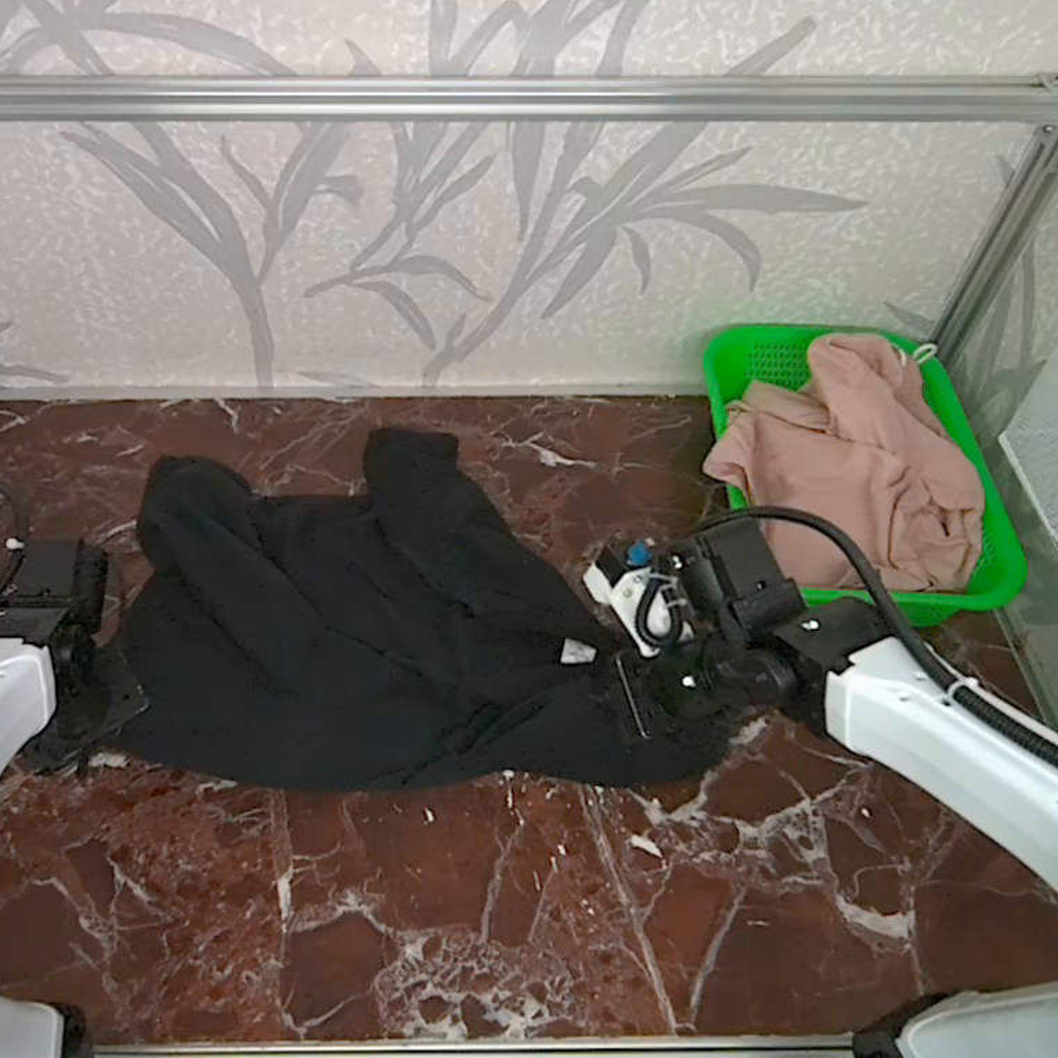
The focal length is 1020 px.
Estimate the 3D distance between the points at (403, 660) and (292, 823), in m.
0.180
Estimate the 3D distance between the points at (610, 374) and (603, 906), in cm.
65.2
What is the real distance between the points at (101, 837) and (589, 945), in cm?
42.7
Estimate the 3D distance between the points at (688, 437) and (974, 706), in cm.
69.7
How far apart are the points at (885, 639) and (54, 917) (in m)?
0.689
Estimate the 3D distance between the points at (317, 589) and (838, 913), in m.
0.544
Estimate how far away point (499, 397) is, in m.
1.263
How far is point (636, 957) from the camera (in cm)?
83.2
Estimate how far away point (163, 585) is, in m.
1.052
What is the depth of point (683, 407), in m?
1.241
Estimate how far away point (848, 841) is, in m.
0.898
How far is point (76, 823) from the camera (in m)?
0.905
